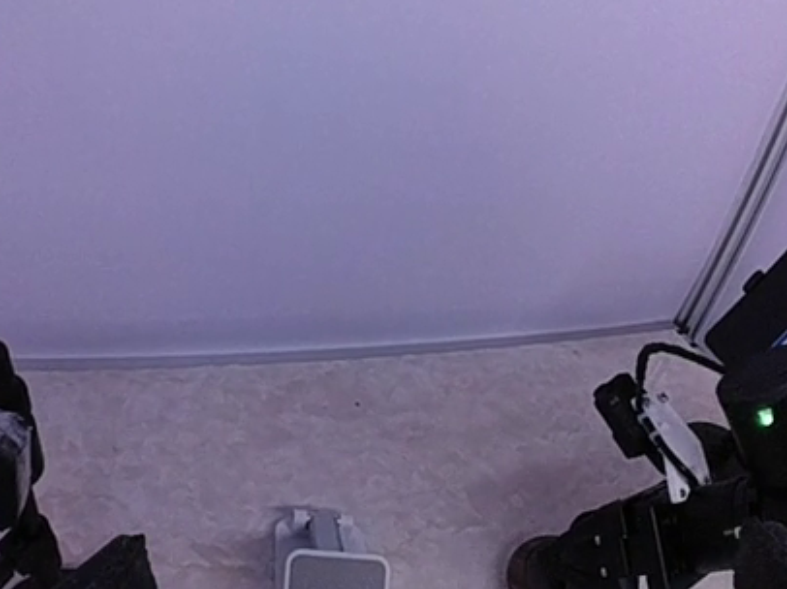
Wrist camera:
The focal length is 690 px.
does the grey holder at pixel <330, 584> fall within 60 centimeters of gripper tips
Yes
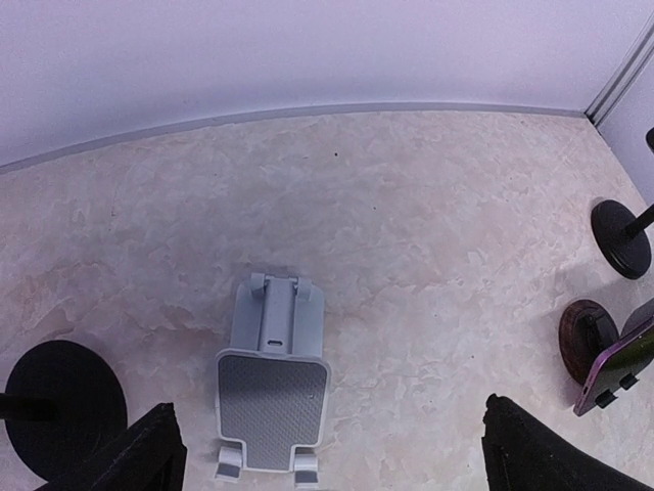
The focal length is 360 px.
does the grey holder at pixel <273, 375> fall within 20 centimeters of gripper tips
Yes
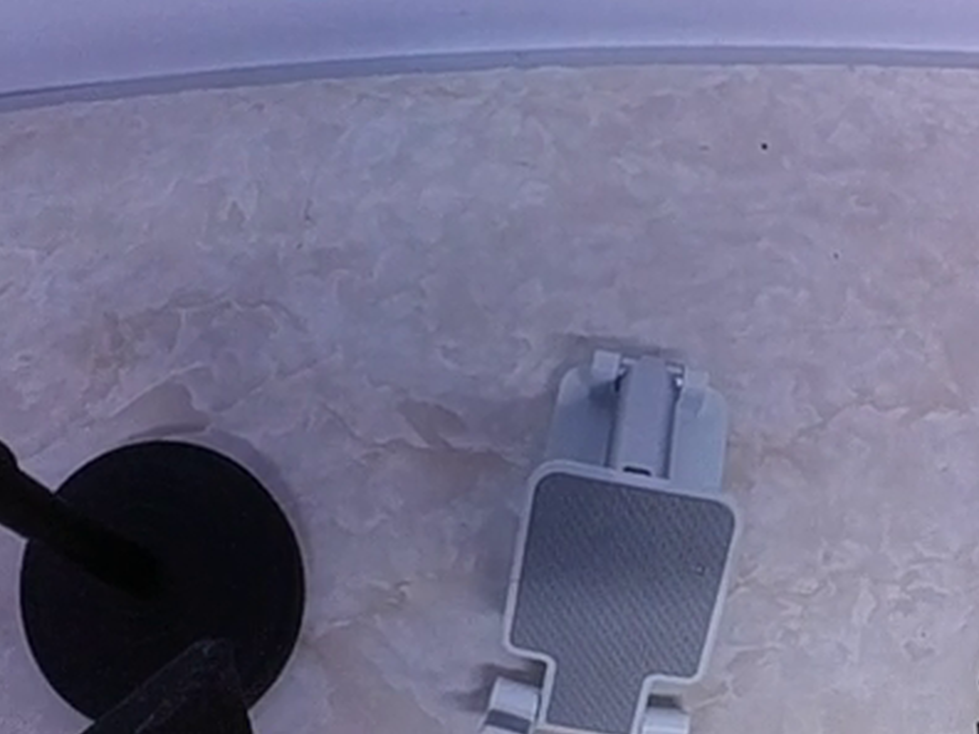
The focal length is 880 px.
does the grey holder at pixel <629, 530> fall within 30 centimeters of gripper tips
Yes
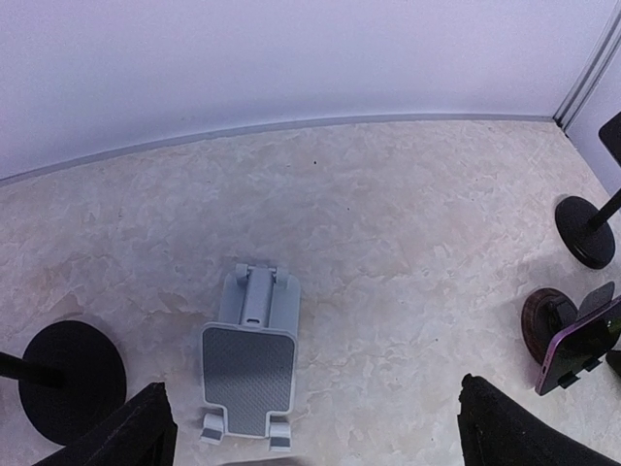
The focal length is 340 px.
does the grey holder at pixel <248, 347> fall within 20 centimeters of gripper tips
Yes
